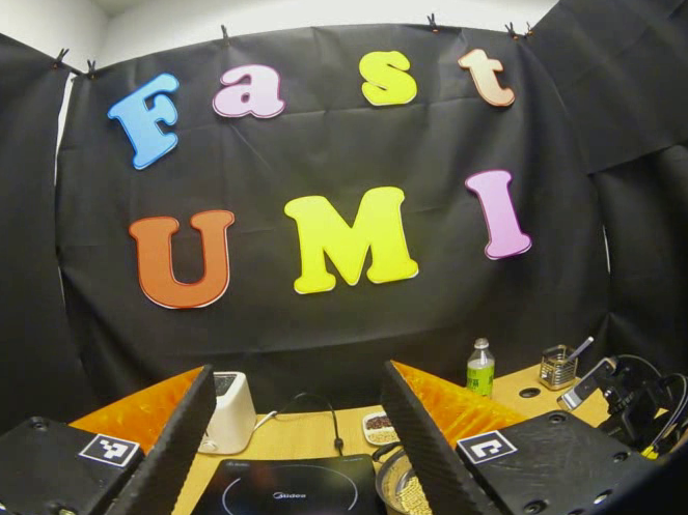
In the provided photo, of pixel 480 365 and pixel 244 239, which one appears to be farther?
pixel 244 239

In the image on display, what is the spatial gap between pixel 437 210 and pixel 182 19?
1573mm

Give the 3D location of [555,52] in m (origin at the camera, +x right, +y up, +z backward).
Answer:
(0.882, 0.861, -0.859)

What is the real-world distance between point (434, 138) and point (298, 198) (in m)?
0.475

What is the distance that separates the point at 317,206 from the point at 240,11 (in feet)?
4.014

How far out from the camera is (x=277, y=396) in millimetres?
833

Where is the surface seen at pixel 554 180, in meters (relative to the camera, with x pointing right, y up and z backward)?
(0.684, 0.252, -0.882)

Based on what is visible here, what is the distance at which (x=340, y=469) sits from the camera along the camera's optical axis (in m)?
0.441

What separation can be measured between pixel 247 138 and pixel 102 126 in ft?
1.691

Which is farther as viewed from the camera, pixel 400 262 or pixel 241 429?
pixel 400 262

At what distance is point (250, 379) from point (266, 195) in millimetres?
583

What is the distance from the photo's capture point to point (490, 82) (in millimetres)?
951

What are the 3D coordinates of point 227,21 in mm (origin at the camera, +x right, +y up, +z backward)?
(-500, 1226, -1082)

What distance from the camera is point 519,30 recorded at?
3.392 ft

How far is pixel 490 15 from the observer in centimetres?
104.2

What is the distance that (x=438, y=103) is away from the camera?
3.164 feet

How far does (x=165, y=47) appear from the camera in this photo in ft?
3.473

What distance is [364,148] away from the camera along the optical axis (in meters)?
0.930

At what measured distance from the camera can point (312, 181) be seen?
2.962 ft

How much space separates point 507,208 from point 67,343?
1391mm

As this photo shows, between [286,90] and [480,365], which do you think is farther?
[286,90]
